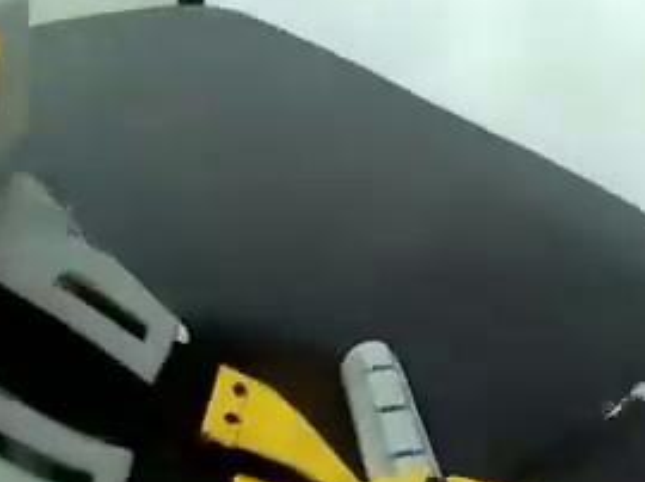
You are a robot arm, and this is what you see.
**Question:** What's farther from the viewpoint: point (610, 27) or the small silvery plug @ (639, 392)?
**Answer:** Point (610, 27) is more distant.

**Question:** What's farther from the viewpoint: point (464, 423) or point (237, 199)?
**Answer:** Point (237, 199) is more distant.

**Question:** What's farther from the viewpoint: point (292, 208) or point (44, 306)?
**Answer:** Point (292, 208) is more distant.

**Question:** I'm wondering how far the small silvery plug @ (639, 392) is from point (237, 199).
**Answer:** 210 millimeters

